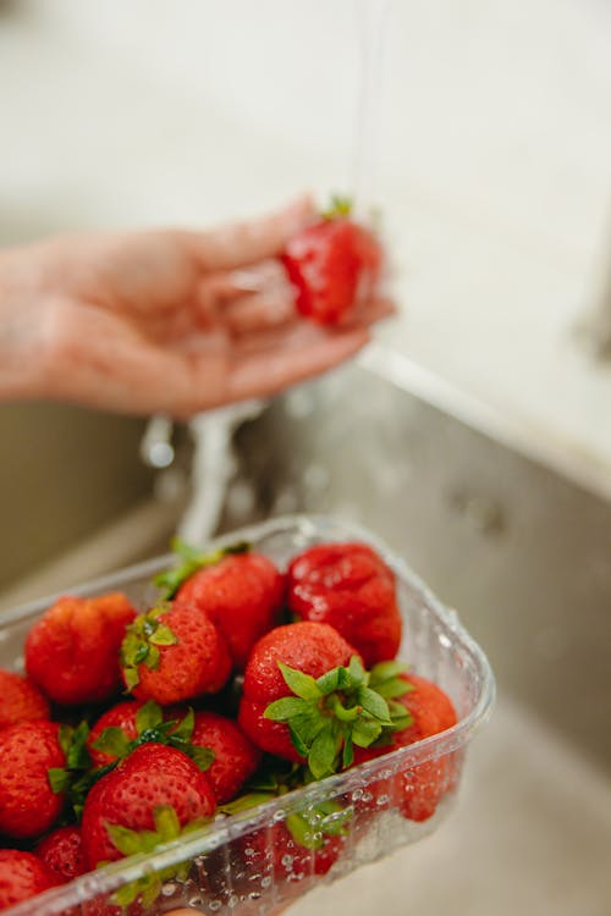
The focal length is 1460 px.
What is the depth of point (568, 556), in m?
0.595
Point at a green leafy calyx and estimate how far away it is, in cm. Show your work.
Position in the image: (340, 711)
Edges: (289, 729), (408, 688)
Span in the image = √((408 − 289)² + (729 − 688)²) = 126 px
True span ≈ 3.4 cm
Distance = focal length × true span ÷ span in the image = 1460 × 3.4 ÷ 126 = 39.4 cm
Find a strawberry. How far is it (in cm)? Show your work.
Position in the image: (310, 697)
Edges: (259, 640), (363, 746)
Span in the image = √((363 − 259)² + (746 − 640)²) = 148 px
True span ≈ 4.0 cm
Distance = focal length × true span ÷ span in the image = 1460 × 4.0 ÷ 148 = 39.5 cm
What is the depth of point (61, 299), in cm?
58.0
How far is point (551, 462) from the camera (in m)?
0.581
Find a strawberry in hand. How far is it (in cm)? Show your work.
Position in the image: (332, 265)
Edges: (324, 324), (342, 199)
Span in the image = √((342 − 324)² + (324 − 199)²) = 126 px
True span ≈ 5.1 cm
Distance = focal length × true span ÷ span in the image = 1460 × 5.1 ÷ 126 = 59.1 cm
